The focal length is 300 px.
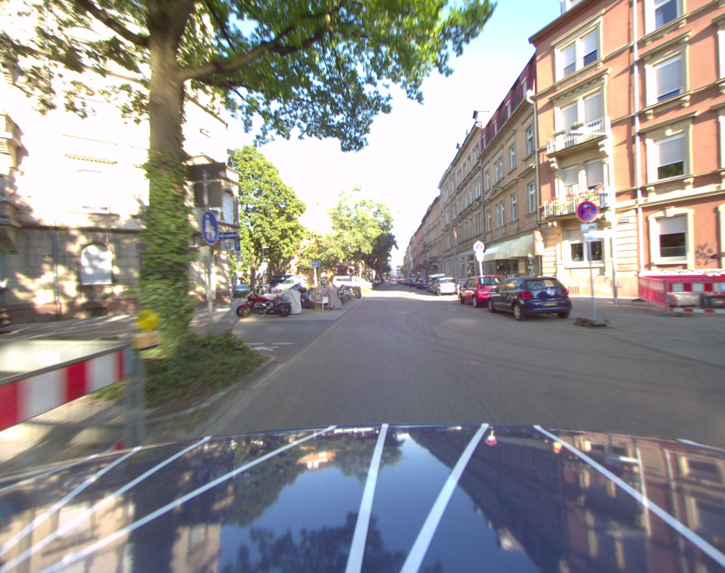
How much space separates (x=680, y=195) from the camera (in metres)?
11.4

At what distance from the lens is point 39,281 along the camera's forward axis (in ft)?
49.2

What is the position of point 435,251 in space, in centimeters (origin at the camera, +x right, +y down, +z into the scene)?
(1430, -674, 5544)

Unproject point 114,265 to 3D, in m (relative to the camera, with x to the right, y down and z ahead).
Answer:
(-12.68, -1.14, 16.36)

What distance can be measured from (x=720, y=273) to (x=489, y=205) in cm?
1646

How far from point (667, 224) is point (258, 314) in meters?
18.4

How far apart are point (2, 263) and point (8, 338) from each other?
182 inches

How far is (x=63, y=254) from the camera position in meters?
15.4

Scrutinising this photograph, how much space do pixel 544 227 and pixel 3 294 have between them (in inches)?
1057

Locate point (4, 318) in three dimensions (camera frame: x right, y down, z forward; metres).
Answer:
(-13.79, 1.20, 12.75)

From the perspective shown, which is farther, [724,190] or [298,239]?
[298,239]

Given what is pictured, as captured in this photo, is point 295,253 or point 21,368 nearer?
point 21,368

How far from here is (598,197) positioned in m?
13.4

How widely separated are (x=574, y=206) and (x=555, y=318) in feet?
30.4

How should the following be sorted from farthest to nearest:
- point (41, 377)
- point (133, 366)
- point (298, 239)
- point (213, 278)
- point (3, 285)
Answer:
point (298, 239) > point (213, 278) > point (3, 285) > point (41, 377) > point (133, 366)

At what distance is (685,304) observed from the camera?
30.3 ft

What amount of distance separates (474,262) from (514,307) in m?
22.7

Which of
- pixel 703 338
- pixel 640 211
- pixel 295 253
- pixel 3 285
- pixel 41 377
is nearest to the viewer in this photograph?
pixel 41 377

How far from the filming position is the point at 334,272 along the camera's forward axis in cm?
5993

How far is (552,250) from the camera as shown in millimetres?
16056

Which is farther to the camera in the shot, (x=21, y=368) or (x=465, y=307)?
(x=465, y=307)

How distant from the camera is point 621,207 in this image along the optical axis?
1317 cm

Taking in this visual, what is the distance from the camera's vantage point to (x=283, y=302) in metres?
13.9
